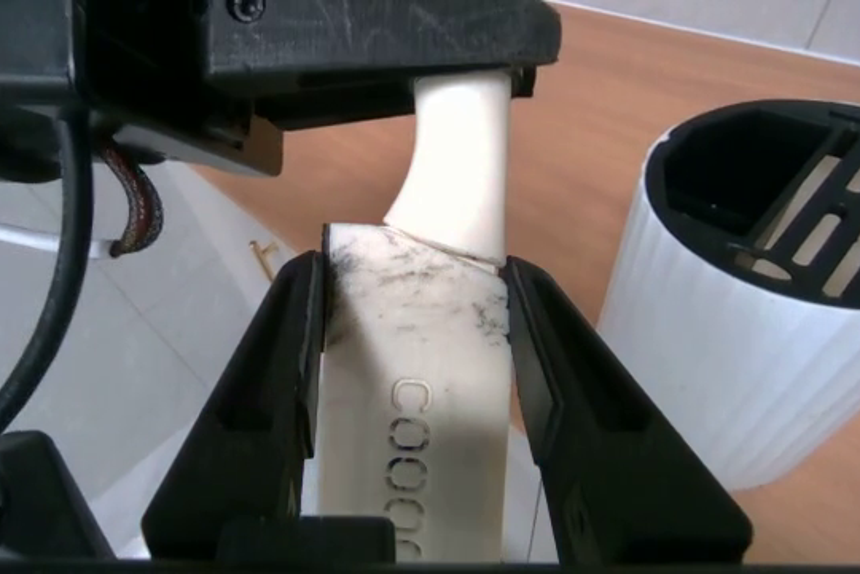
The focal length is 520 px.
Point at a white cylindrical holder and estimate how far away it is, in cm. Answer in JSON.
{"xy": [754, 353], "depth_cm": 23.2}
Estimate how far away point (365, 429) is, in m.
0.114
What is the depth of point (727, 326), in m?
0.233
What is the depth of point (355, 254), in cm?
12.2
